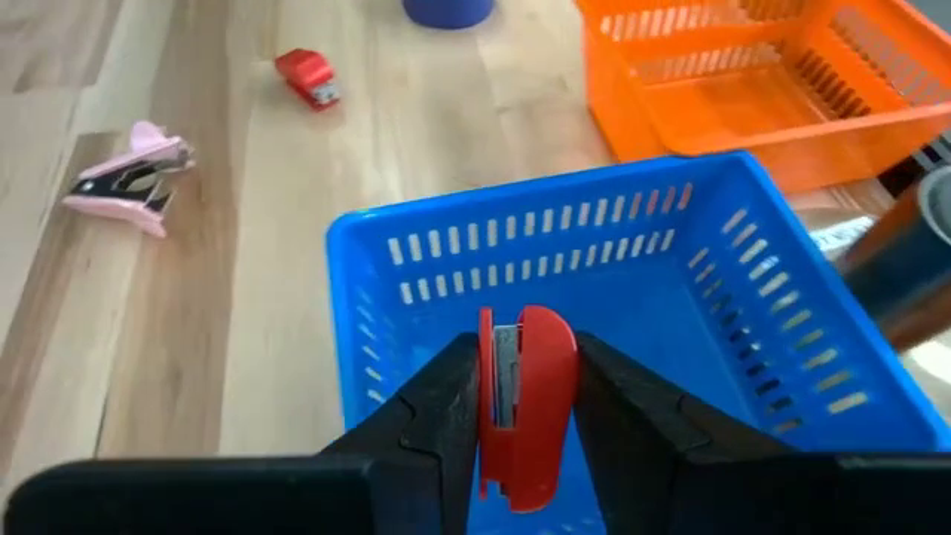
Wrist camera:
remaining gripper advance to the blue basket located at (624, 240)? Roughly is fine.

92 mm

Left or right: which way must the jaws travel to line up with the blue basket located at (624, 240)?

right

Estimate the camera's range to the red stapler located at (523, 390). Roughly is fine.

93 mm

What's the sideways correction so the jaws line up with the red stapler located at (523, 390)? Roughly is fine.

left by 3 mm

